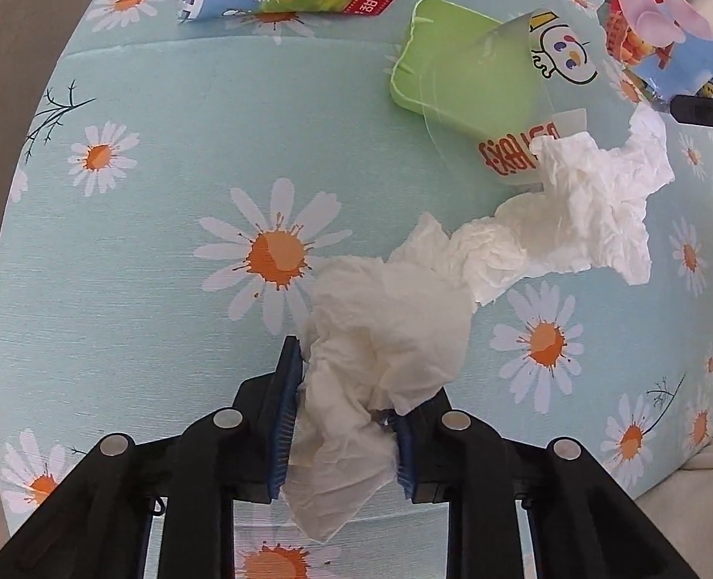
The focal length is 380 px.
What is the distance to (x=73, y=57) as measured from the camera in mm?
145

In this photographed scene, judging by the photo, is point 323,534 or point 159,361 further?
point 159,361

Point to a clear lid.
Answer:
(456, 67)

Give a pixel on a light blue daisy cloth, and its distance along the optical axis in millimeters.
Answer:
[157, 238], 141 millimeters

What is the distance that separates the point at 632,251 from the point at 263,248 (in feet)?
0.453

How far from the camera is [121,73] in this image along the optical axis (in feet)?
0.491

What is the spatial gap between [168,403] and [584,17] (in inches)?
18.04

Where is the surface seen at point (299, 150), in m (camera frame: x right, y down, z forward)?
(-0.026, -0.063, 0.160)

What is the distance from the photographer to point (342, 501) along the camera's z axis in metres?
0.095

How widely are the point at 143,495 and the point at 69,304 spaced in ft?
0.351

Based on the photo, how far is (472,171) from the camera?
169 millimetres

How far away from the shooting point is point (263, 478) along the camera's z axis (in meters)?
0.067

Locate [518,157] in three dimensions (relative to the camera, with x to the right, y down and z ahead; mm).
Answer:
(64, -50, 131)

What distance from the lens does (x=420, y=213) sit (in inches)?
6.54

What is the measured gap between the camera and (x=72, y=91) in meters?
0.142

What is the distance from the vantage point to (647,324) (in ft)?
0.607

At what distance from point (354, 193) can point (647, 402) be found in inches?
8.55

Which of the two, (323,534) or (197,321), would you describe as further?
(197,321)

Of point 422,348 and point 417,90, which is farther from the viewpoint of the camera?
point 417,90

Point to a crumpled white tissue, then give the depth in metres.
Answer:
[389, 335], 0.085 metres
